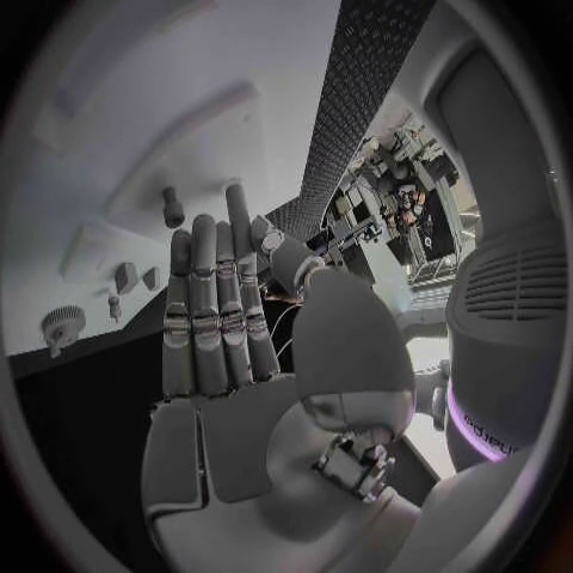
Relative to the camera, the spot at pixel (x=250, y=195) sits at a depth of 0.158 m.
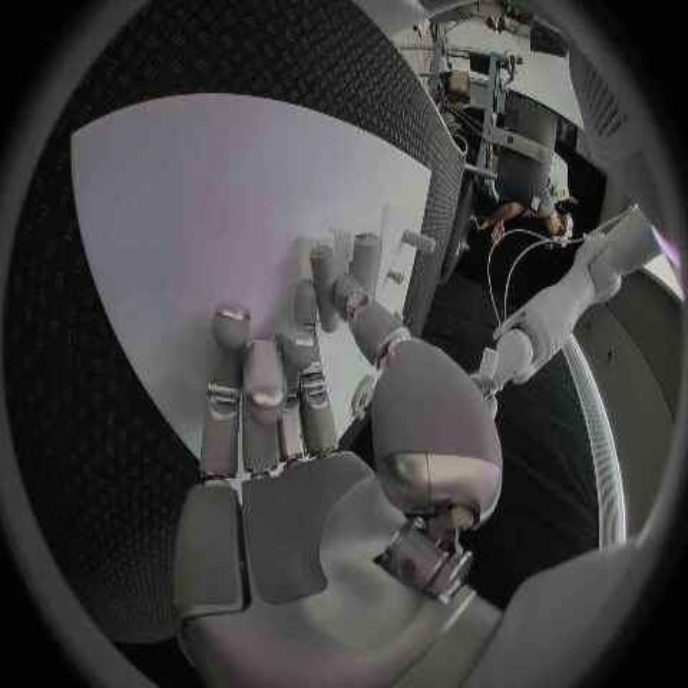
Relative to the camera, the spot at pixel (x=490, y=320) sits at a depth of 1.634 m.
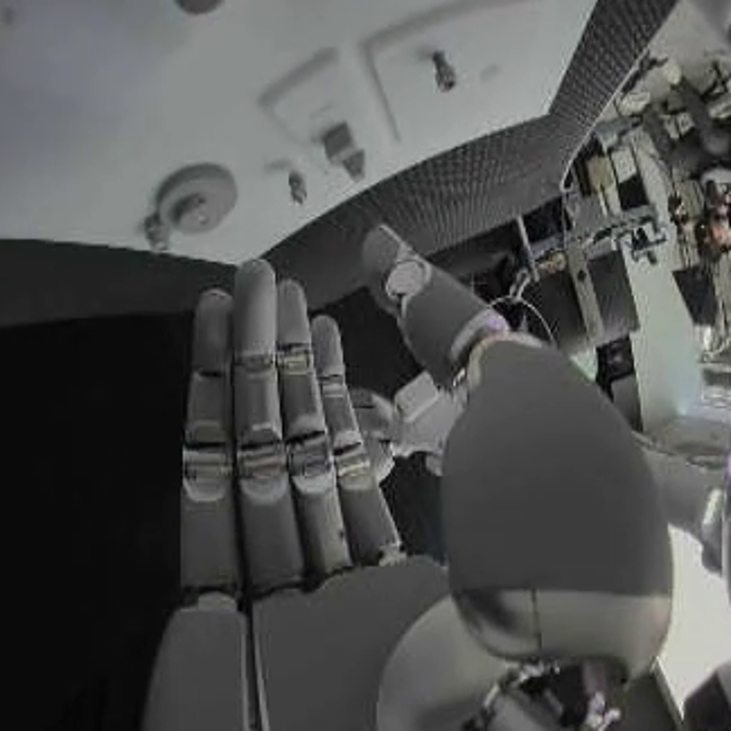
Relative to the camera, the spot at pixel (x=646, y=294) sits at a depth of 2.177 m.
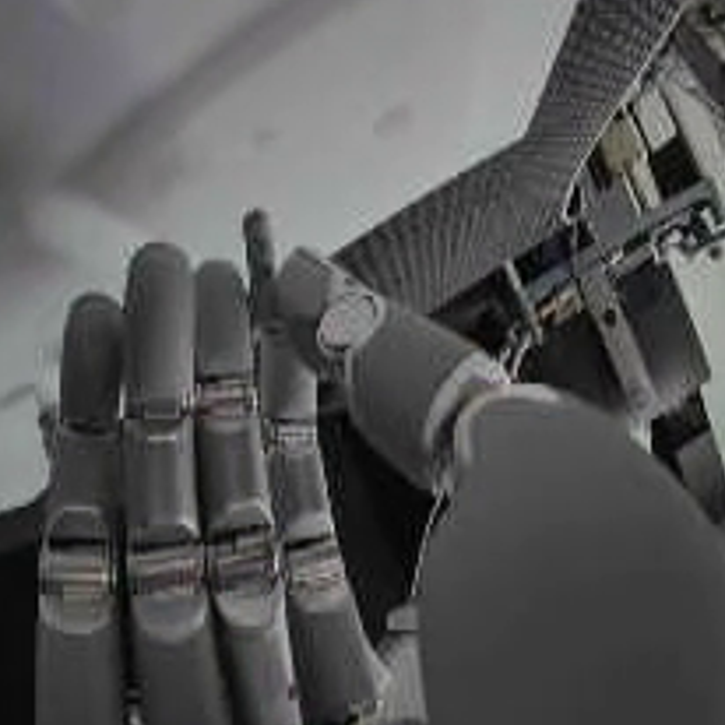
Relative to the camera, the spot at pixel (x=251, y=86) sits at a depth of 0.114 m.
